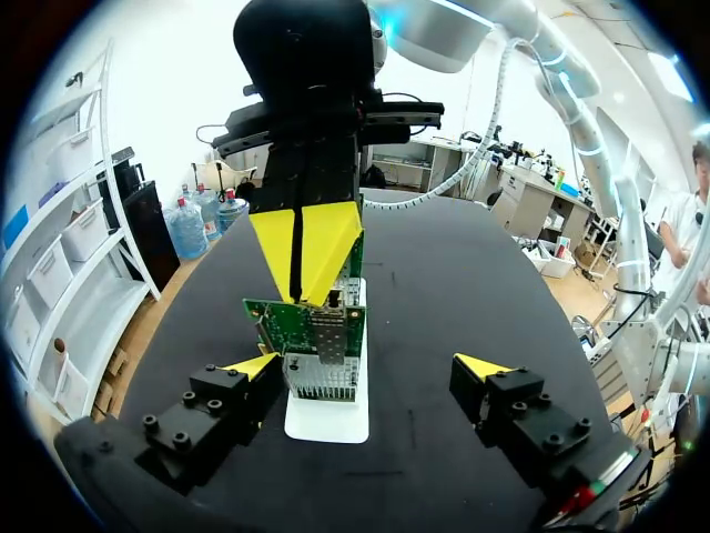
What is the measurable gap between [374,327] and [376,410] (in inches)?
4.29

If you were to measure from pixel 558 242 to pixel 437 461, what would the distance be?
235.3cm

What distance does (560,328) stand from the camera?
29.5cm

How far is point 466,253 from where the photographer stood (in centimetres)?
44.3

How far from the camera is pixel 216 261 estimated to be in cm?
35.5

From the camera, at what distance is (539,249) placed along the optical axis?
5.487 feet

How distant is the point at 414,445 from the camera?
174 millimetres

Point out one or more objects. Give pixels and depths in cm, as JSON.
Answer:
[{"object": "silver network port", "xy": [322, 374], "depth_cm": 15.6}]

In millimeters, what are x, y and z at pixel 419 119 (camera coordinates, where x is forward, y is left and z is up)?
(110, -30, 86)

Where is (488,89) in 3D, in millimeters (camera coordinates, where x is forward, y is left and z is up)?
(1966, -1548, 2301)

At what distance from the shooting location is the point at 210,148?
1972 millimetres

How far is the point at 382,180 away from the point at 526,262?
217.3 cm

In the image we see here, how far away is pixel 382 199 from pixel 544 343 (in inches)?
20.34

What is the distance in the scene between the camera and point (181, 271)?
4.450 feet

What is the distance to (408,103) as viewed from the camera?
106mm

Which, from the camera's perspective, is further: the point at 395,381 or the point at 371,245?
the point at 371,245

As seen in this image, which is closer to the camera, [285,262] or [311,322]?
[285,262]

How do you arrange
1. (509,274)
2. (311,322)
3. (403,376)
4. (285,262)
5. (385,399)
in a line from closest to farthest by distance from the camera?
1. (285,262)
2. (311,322)
3. (385,399)
4. (403,376)
5. (509,274)
